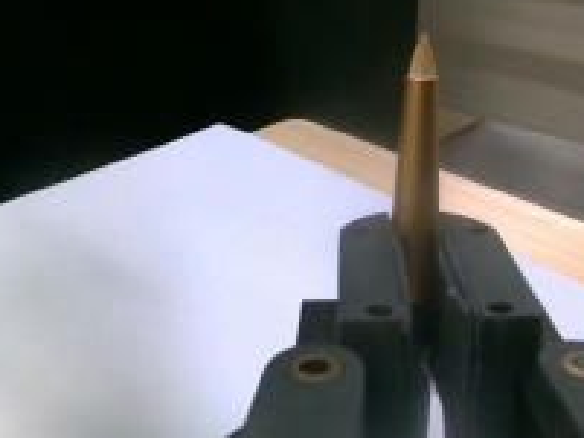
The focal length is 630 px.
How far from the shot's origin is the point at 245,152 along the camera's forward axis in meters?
0.631

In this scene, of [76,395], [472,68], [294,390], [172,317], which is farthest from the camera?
[472,68]

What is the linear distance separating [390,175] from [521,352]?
542mm

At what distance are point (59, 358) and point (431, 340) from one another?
0.344m

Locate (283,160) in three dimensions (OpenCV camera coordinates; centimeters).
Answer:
(-0.7, -5.5, 60.5)

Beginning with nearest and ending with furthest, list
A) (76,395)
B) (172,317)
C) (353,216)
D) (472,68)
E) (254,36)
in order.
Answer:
(76,395) → (172,317) → (353,216) → (254,36) → (472,68)

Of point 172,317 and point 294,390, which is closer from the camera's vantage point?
point 294,390

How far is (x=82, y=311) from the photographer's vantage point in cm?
43.1

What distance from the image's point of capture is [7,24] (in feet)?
3.305

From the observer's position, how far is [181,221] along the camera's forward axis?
20.63 inches

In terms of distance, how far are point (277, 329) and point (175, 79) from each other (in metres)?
0.926

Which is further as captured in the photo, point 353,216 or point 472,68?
point 472,68

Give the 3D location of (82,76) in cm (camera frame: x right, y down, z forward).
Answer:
(-35.1, -24.1, 111.3)

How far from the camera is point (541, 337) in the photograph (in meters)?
0.074

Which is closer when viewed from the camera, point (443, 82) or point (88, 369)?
point (88, 369)

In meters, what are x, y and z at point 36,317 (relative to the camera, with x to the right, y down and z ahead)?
(-0.166, 0.065, 0.431)

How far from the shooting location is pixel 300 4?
1.321m

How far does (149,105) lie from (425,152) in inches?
45.87

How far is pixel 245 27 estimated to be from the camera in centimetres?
128.4

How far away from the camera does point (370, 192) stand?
0.534m

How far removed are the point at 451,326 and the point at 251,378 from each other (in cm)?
28.8

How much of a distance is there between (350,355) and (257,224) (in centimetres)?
43.8

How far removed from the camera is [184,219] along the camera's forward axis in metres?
0.527
